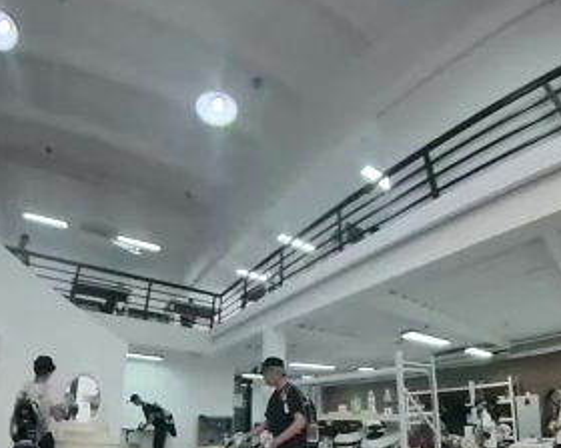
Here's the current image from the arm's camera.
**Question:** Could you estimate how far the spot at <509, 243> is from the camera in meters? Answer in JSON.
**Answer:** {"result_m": 1.95}

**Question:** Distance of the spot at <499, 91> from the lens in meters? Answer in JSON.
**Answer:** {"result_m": 3.01}

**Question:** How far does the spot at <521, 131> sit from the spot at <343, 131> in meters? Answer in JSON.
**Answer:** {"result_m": 2.79}

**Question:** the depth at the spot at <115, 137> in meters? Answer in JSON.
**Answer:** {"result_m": 5.01}

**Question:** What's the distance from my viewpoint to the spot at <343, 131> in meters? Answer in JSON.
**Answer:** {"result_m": 4.79}

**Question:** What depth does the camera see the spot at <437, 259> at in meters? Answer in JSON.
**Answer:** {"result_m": 2.24}

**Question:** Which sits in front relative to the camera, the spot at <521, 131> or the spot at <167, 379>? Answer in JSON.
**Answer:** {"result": "spot at <521, 131>"}

